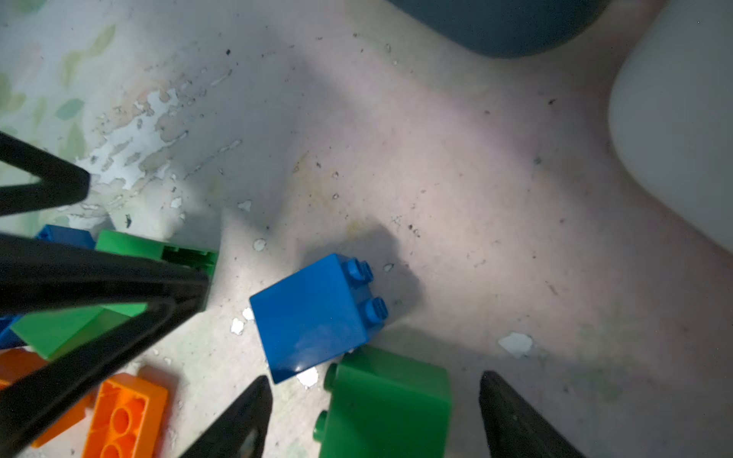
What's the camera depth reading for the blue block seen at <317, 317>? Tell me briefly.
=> It's 9.2 centimetres away.
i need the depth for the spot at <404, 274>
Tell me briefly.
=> About 11.9 centimetres.
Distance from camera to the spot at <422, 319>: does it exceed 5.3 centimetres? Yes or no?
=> yes
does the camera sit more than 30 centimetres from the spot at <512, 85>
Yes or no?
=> no
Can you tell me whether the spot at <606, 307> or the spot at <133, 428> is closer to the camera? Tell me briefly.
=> Looks like the spot at <606, 307>.
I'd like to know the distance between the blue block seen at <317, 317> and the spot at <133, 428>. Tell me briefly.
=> 12.0 centimetres or so.
